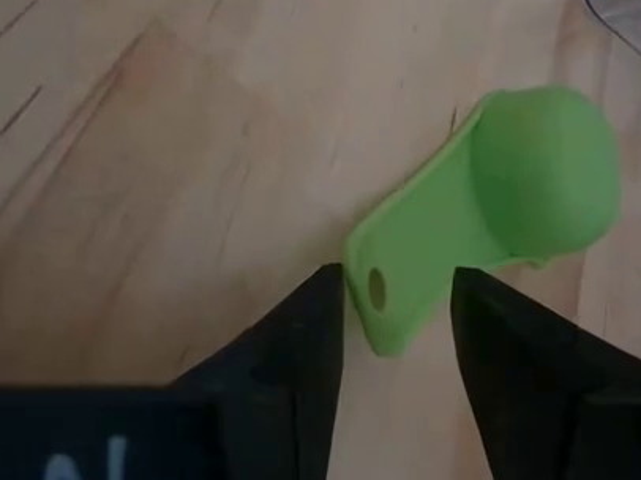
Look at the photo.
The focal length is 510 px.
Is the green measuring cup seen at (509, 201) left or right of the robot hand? right
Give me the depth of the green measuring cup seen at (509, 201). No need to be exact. approximately 15 centimeters
